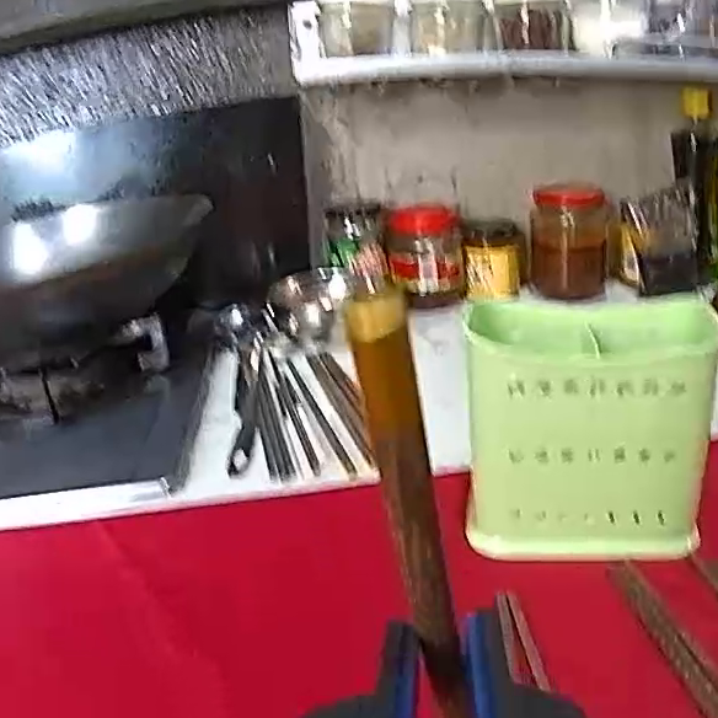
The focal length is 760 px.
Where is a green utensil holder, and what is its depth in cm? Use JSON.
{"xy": [591, 434], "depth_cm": 40.6}
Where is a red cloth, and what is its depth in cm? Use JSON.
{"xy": [142, 680], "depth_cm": 36.2}
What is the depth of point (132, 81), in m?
0.73
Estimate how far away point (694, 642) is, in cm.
36.6
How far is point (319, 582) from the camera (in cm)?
43.2
